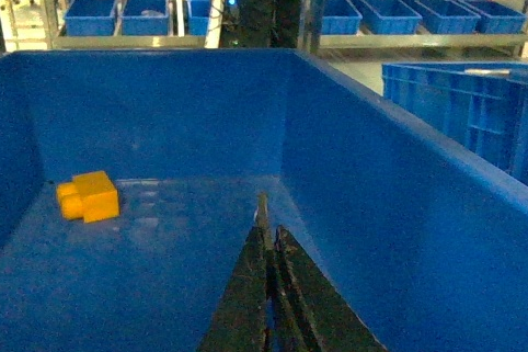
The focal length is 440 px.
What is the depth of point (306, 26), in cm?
93.1
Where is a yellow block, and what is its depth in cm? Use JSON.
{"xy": [89, 199], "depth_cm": 48.0}
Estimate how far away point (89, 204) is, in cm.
48.1
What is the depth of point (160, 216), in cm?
49.7
